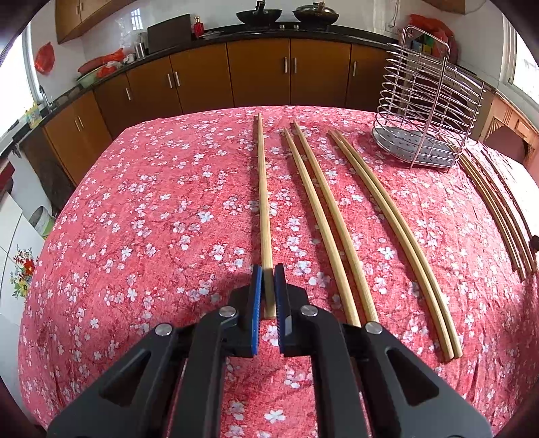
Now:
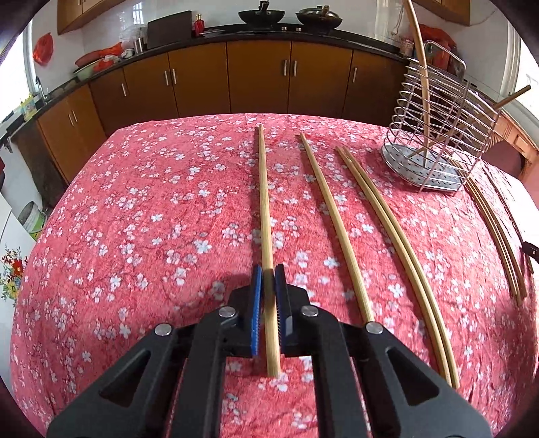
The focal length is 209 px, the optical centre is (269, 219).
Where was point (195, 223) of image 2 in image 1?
[199, 198]
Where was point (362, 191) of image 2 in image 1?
[353, 167]
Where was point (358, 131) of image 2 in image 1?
[351, 117]
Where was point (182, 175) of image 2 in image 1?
[188, 161]
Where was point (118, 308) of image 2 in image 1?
[127, 274]
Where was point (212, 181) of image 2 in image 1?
[214, 164]
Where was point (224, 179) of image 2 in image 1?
[225, 162]
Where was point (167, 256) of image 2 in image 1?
[174, 227]
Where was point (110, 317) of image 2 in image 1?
[120, 284]
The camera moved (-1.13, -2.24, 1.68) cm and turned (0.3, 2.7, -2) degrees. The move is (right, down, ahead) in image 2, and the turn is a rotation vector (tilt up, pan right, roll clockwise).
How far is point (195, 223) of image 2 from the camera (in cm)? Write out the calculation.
Same point in image 1: (199, 198)
Lens distortion: small
With the camera's turn undone = (199, 198) rotated by (-0.3, -2.7, 2) degrees = (189, 196)
Parallax in y = 196 - 223 = -27 px
Pixels from centre = 196 - 219 = -23 px
Depth = (focal length · move down - pixels from centre · move ahead) / parallax = (209 · (-2.24) - (-23) · 1.68) / (-27) = (-468.16 - (-38.64)) / (-27) = -429.52 / (-27) = 15.9 cm
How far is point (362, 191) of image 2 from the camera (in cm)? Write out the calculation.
Same point in image 1: (353, 167)
Lens distortion: too large to triangulate
Estimated depth ≈ 18.6 cm
